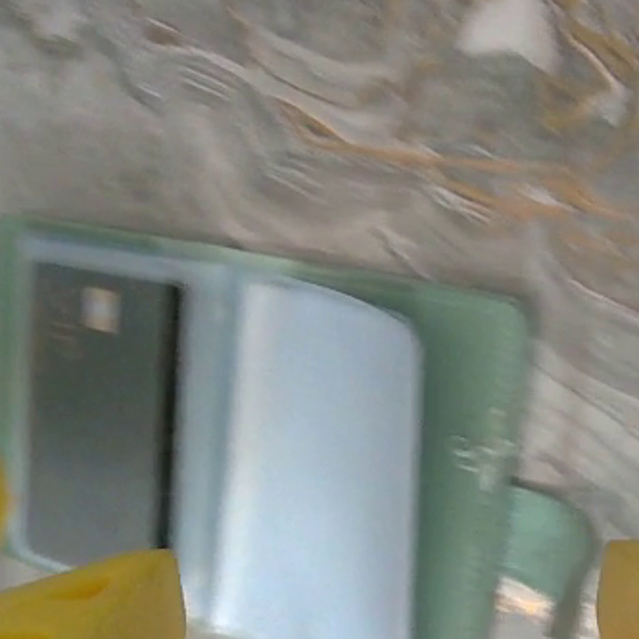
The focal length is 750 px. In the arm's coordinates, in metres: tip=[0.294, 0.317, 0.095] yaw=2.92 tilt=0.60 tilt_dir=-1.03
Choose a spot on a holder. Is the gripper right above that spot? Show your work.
Holder: at (467, 471)
Going straight down, the gripper lands at: (540, 451)
Offset right in the picture: about -0.017 m
Offset up in the picture: about -0.005 m
Picture right, in the arm's axes = (cos(yaw), sin(yaw)) = (cos(2.92), sin(2.92)) = (-0.976, 0.220)
Picture up, in the arm's axes = (-sin(yaw), cos(yaw)) = (-0.220, -0.976)
Move = offset right * picture right + offset up * picture up = -0.017 * (-0.976, 0.220) + (-0.005) * (-0.220, -0.976) = (0.018, 0.001) m
New position = tip + move = (0.294, 0.317) + (0.018, 0.001) = (0.312, 0.318) m
Length of the move = sqrt(0.018^2 + 0.001^2) = 0.018 m
Lined up (within 0.02 m)? 0.018 < 0.02, so yes
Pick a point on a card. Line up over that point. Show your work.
Card: at (102, 413)
Going straight down, the gripper lands at: (540, 451)
Offset right in the picture: about -0.120 m
Offset up in the picture: about 0.003 m
Picture right, in the arm's axes = (cos(yaw), sin(yaw)) = (cos(2.92), sin(2.92)) = (-0.976, 0.220)
Picture up, in the arm's axes = (-sin(yaw), cos(yaw)) = (-0.220, -0.976)
Move = offset right * picture right + offset up * picture up = -0.120 * (-0.976, 0.220) + 0.003 * (-0.220, -0.976) = (0.116, -0.029) m
New position = tip + move = (0.294, 0.317) + (0.116, -0.029) = (0.410, 0.288) m
Length of the move = sqrt(0.116^2 + (-0.029)^2) = 0.120 m
Lined up before the move (within 0.02 m)? 0.120 >= 0.02, so no
